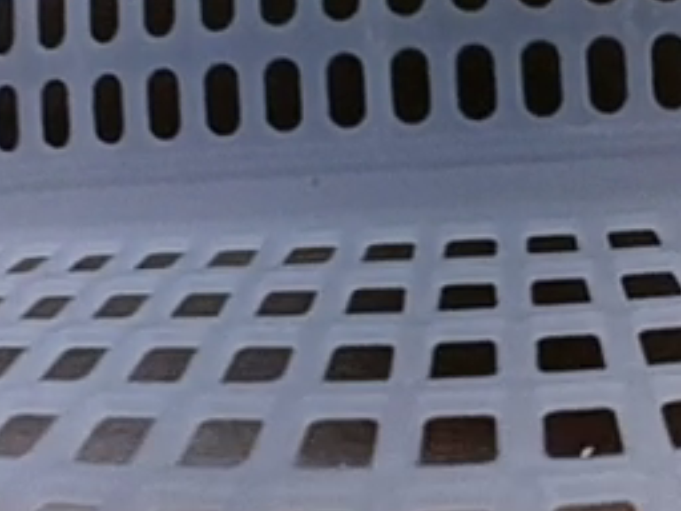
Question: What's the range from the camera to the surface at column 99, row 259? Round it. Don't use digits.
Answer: Six inches.

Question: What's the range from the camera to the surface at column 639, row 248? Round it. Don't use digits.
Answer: Five inches.

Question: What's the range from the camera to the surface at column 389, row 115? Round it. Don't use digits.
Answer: Five inches.

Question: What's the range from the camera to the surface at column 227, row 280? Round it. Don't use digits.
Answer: Five inches.

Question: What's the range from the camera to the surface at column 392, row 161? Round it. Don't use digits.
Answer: Five inches.

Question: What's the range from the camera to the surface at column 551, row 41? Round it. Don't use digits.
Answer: Five inches.

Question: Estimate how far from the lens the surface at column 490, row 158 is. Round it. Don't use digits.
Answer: Five inches.

